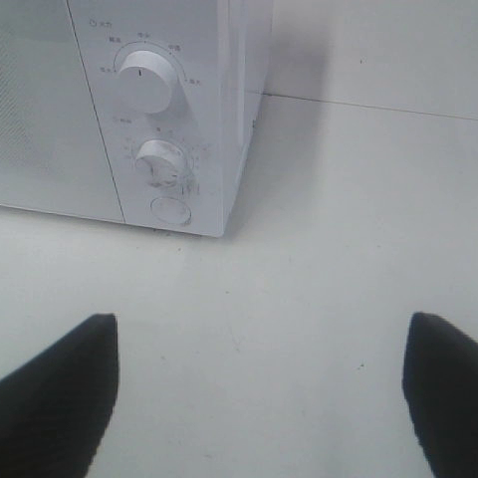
Prompt: Suppose a robot drags the white microwave at (106, 110) a little to the left. Relative to the image, is that away from the centre or toward the centre?
Response: Away from the centre.

Prompt: If the camera pans steadily, which direction, left or right, makes the white microwave at (106, 110) drop out of view soonest?
Response: Right.

